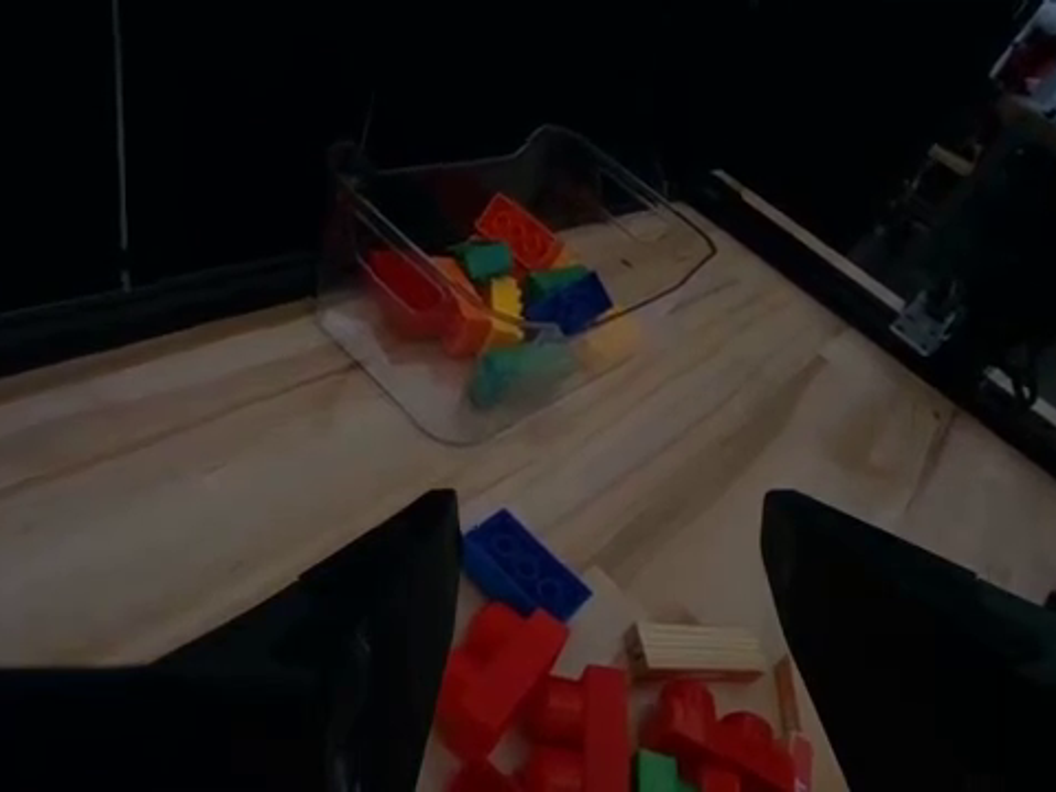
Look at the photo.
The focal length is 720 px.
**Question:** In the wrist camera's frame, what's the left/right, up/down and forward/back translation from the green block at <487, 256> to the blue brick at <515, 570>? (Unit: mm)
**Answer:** Right by 30 mm, down by 191 mm and back by 171 mm

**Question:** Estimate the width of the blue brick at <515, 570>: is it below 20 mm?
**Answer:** No

